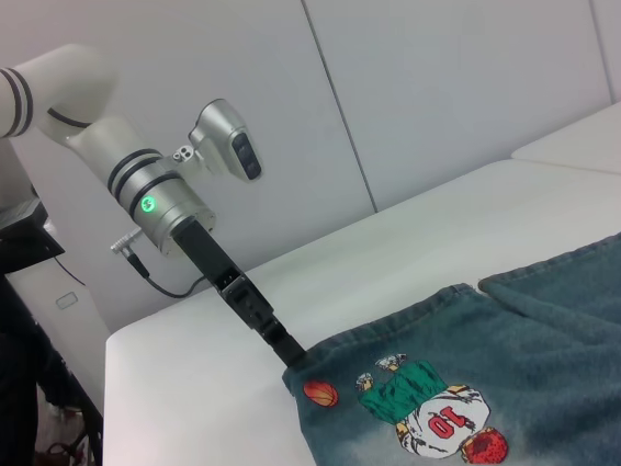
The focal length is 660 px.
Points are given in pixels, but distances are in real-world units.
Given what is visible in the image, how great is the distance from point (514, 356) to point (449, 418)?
0.072m

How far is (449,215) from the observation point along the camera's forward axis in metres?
0.817

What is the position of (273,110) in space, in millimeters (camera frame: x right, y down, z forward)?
(-47, -158, 852)

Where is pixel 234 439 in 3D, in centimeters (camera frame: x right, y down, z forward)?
(-6.0, 16.1, 52.2)

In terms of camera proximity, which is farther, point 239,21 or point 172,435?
point 239,21

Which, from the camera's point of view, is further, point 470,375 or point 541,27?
point 541,27

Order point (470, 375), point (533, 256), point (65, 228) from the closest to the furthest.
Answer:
point (470, 375) → point (533, 256) → point (65, 228)

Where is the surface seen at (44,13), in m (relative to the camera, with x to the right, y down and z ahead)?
(-0.299, -0.246, 0.750)

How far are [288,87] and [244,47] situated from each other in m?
0.074

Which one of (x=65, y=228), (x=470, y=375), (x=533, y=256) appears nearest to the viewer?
(x=470, y=375)

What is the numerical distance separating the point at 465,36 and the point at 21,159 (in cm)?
58.4

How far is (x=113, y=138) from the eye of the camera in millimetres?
512

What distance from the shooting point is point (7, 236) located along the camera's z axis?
1.269 m

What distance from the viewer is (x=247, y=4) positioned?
80.9cm

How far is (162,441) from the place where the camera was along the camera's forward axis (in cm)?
55.9

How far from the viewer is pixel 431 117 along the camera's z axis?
0.912 metres

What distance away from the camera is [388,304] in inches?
25.45

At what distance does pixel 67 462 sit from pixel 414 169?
1.086 meters

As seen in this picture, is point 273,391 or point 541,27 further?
point 541,27

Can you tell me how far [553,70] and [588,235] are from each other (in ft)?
1.311

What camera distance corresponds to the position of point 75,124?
0.528 meters

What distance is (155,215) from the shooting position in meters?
0.486

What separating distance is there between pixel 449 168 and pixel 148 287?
445mm
